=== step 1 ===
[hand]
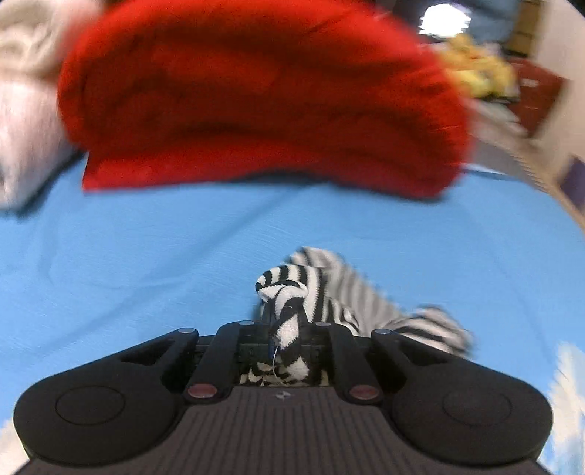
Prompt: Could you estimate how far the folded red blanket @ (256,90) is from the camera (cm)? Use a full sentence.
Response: The depth of the folded red blanket @ (256,90) is 21.7cm.

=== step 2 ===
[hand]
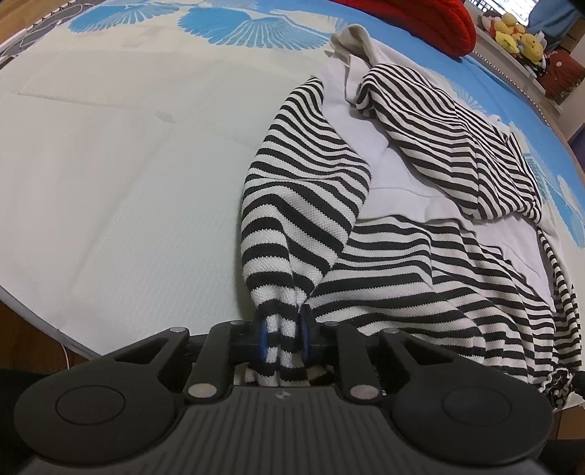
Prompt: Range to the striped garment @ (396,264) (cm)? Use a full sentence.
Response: In this image, the depth of the striped garment @ (396,264) is roughly 18.4cm.

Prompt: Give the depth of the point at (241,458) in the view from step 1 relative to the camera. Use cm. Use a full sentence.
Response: The point at (241,458) in the view from step 1 has a depth from the camera of 3.8cm.

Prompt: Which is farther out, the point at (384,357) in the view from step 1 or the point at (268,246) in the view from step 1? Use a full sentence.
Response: Of the pair the point at (384,357) in the view from step 1 and the point at (268,246) in the view from step 1, the one farther out is the point at (268,246) in the view from step 1.

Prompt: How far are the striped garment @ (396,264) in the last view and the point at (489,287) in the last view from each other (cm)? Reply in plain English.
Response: Straight-line distance, the striped garment @ (396,264) in the last view to the point at (489,287) in the last view: 13.8cm.

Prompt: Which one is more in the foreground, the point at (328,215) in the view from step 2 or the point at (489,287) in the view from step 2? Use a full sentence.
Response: Between the point at (489,287) in the view from step 2 and the point at (328,215) in the view from step 2, the nearer to the camera turns out to be the point at (328,215) in the view from step 2.

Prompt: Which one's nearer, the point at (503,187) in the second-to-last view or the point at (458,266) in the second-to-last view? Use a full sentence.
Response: In the depth comparison of the point at (503,187) in the second-to-last view and the point at (458,266) in the second-to-last view, the closer one is the point at (458,266) in the second-to-last view.

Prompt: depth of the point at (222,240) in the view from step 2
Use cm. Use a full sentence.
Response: The camera is separated from the point at (222,240) in the view from step 2 by 18.6cm.

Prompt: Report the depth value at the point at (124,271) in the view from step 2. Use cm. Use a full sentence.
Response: The range from the camera to the point at (124,271) in the view from step 2 is 15.7cm.

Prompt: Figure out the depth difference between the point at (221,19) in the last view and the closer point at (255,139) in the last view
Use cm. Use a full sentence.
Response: Relative to the point at (255,139) in the last view, the point at (221,19) in the last view is further back by 11.6cm.

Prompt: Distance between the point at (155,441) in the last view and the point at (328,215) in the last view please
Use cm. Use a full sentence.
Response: The distance of the point at (155,441) in the last view from the point at (328,215) in the last view is about 14.2cm.

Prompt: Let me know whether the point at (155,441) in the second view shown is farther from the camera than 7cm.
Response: nope

